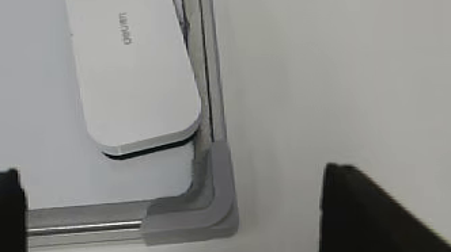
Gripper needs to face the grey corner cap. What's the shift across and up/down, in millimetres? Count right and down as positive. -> [19, 125]
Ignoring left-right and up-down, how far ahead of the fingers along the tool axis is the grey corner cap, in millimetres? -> 170
